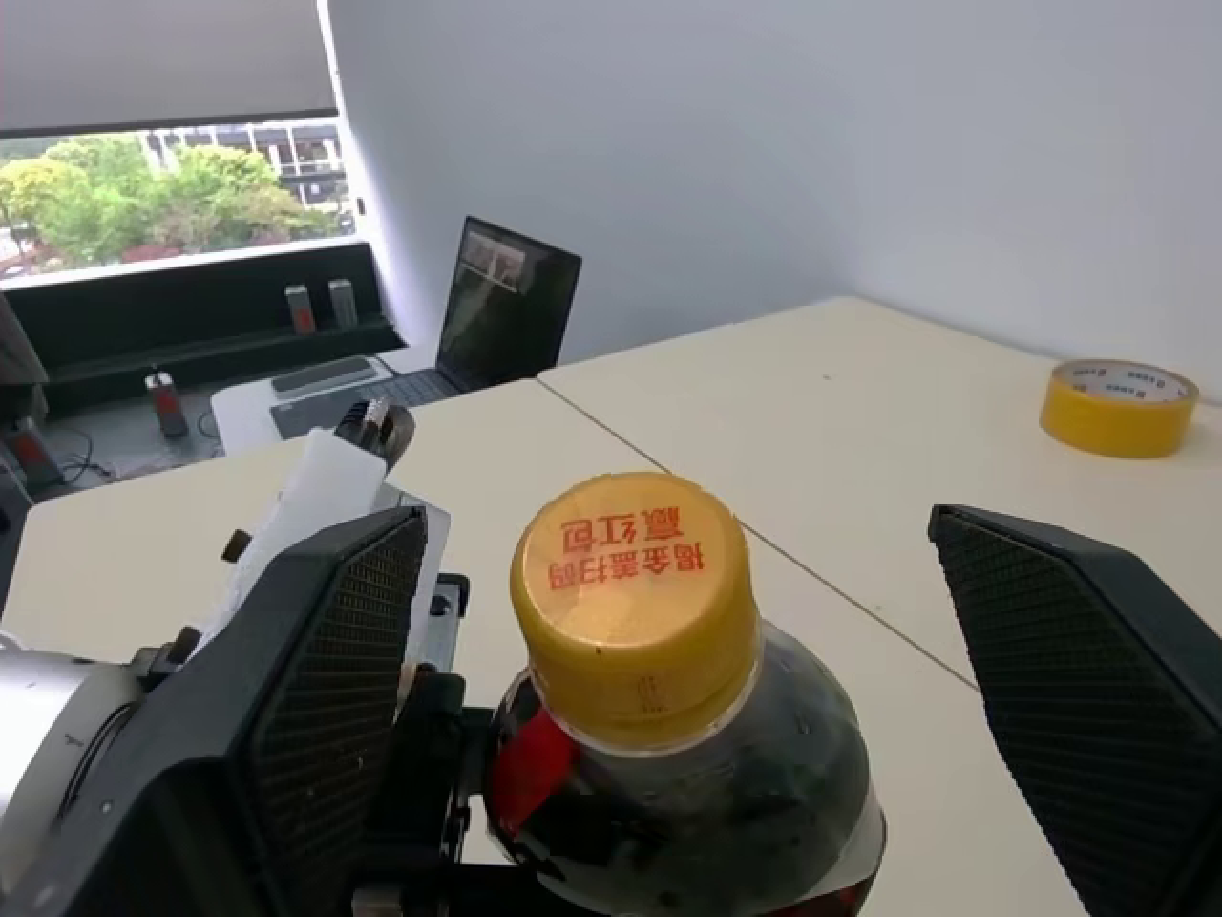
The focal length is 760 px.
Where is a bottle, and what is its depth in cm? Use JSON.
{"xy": [678, 765], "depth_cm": 9.2}
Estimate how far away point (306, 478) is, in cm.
12.7
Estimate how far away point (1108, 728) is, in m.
0.069
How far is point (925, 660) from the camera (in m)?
0.350
